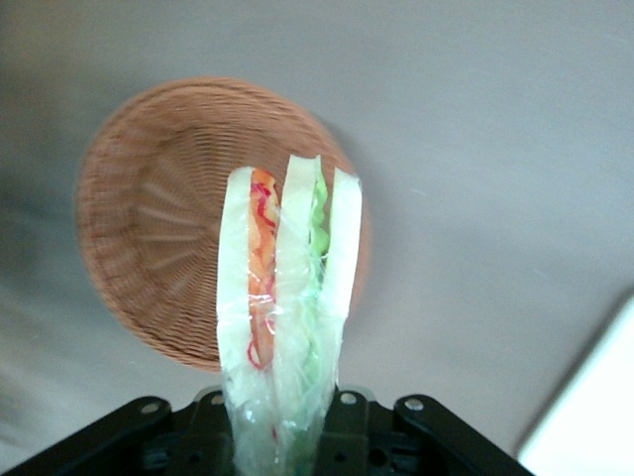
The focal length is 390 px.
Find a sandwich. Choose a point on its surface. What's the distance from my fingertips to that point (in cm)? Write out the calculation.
Where the fingertips would meet: at (291, 366), depth ≈ 16.3 cm
Sandwich: at (285, 308), depth ≈ 11.0 cm
Ahead = object depth − fingertip depth = 11.0 − 16.3 = -5.3 cm
Right of the fingertips ≈ 0.2 cm
Down from the fingertips ≈ -3.4 cm
Distance = √(ahead² + right² + down²) = √((-5.3)² + 0.2² + (-3.4)²) = 6.3 cm
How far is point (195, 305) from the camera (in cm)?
44.1
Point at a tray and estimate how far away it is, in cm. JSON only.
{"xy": [594, 407], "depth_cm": 42.0}
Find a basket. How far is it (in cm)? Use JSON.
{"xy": [158, 248], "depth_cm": 43.0}
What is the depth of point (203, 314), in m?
0.440
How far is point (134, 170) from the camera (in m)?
0.403
